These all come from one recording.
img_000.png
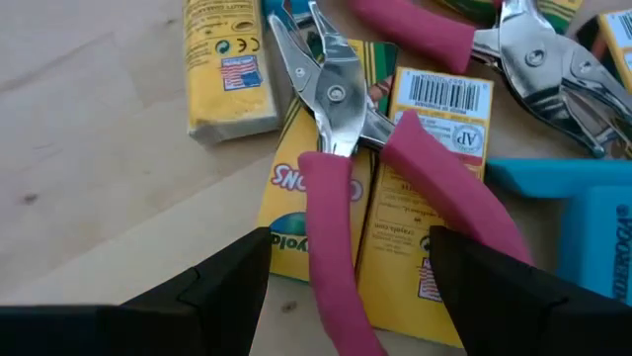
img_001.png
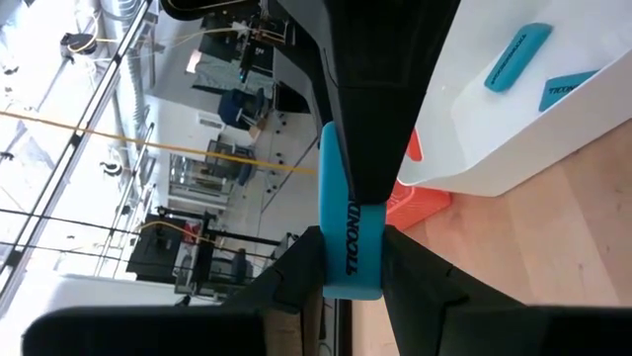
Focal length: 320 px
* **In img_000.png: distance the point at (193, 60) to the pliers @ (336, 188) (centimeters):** 7.3
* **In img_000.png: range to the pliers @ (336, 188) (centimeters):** 9.7
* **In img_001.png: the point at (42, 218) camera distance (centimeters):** 306.0
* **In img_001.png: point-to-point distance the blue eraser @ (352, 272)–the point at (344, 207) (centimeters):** 2.0
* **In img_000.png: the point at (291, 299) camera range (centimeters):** 11.0
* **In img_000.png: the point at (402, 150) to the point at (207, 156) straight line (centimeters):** 7.5
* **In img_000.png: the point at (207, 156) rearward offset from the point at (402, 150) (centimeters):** 2.9
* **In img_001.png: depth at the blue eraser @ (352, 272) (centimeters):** 9.6
